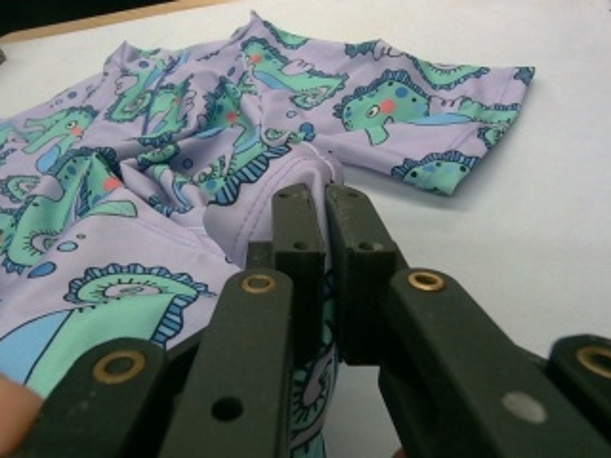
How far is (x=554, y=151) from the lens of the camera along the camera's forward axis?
0.194 metres

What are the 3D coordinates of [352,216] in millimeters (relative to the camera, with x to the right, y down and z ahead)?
(11, -3, 96)

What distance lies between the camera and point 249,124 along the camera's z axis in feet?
0.808

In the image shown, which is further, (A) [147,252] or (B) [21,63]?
(B) [21,63]

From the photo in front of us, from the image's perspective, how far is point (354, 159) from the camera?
0.214 m

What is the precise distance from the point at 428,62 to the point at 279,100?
99mm

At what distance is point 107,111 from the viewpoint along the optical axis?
0.313 m

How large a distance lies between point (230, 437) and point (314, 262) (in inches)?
1.69

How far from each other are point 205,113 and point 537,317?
21.1 cm

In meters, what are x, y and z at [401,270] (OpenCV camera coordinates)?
(0.018, 0.008, 0.080)

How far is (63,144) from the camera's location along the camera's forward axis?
29.8 cm

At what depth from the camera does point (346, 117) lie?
9.47 inches

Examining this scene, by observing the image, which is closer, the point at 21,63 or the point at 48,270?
the point at 48,270

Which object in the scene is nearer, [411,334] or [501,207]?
[411,334]

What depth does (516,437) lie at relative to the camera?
0.148 feet

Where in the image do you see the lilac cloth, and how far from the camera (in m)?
[170,144], 0.246 m

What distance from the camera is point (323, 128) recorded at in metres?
0.236

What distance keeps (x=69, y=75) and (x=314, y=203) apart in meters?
0.420
